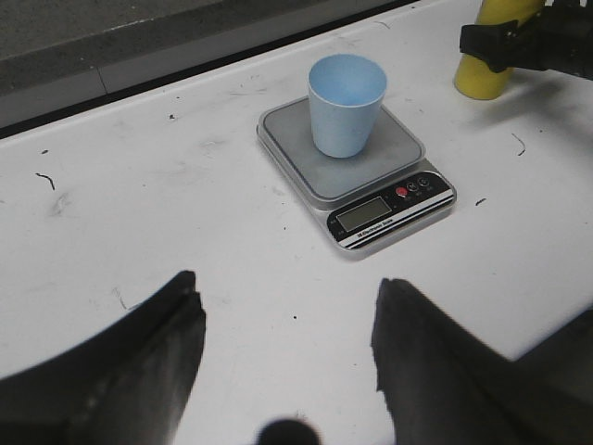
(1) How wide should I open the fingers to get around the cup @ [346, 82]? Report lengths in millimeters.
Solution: Approximately 66 millimeters.
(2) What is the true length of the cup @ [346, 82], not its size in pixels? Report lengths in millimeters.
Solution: Roughly 101 millimeters.
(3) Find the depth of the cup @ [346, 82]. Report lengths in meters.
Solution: Roughly 0.463 meters from the viewpoint.
